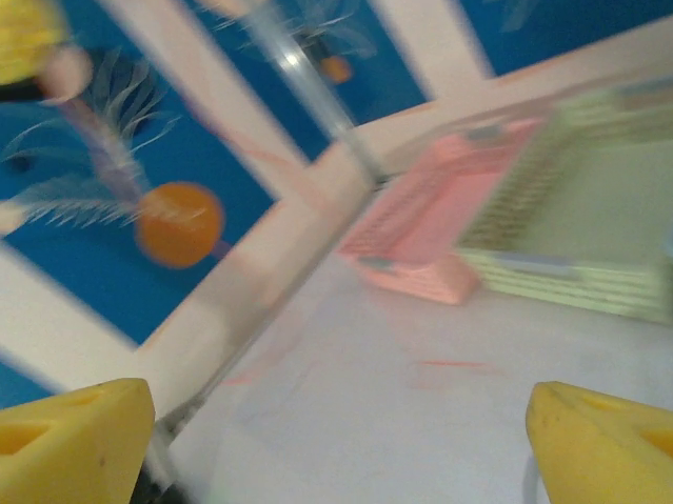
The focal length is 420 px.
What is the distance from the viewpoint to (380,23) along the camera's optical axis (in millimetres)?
709

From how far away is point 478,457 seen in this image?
1.207ft

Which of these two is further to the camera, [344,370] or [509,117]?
[509,117]

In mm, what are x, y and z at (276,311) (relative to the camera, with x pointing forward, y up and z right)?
(836, -121, -121)

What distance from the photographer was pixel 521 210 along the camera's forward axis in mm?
533

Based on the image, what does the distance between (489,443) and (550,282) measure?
162 mm

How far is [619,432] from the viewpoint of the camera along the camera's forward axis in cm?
6.8

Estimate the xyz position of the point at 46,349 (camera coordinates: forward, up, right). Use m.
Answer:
(0.688, -0.165, -0.488)

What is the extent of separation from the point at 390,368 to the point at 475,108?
1.568 ft

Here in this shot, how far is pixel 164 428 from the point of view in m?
0.785

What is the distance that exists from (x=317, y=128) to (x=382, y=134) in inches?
6.05

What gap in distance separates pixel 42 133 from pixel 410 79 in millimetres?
640

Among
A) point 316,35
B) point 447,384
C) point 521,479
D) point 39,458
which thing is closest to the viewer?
point 39,458

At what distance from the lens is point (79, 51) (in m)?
0.698

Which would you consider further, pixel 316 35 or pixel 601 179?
pixel 316 35

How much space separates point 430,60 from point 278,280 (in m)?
0.531

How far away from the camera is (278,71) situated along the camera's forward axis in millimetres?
902

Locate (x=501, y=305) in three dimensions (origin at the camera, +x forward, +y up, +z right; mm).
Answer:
(479, -62, 191)

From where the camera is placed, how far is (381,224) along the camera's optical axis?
68.6 cm

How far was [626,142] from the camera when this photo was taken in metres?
0.534

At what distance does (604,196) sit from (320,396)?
436 mm

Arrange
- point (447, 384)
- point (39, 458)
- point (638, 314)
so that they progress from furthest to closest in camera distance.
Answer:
point (447, 384) > point (638, 314) > point (39, 458)

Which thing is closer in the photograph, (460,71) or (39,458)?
(39,458)
